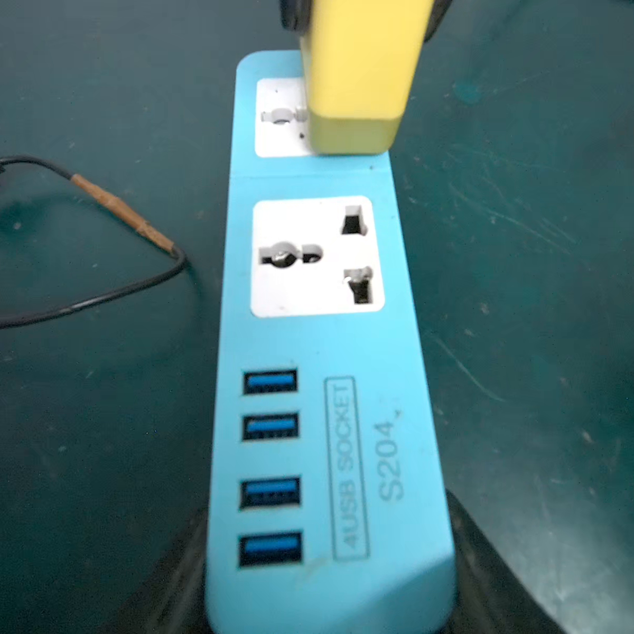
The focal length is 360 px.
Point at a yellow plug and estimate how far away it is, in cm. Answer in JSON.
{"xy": [363, 38], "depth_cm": 7.3}
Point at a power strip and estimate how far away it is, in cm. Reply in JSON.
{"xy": [332, 538], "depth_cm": 6.7}
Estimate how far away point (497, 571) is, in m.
0.06
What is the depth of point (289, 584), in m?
0.07
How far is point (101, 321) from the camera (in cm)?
11.2
